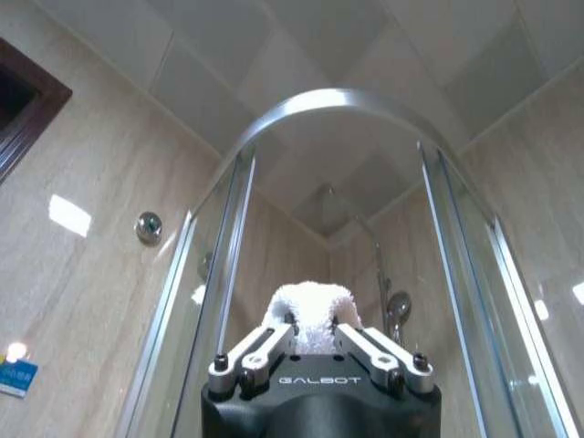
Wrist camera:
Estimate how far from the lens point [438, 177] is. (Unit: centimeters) Approximately 86.9 cm.
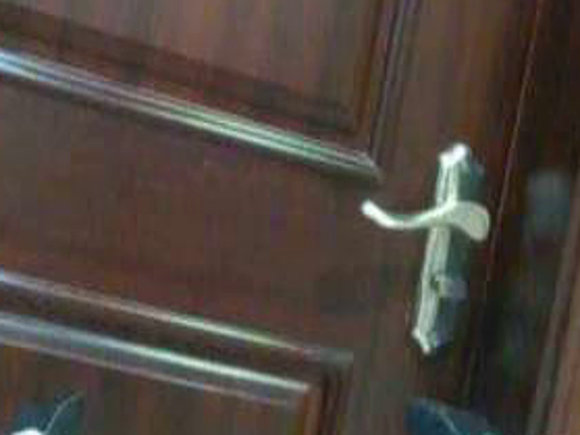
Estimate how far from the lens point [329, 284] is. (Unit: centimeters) Approximately 61.5 cm.
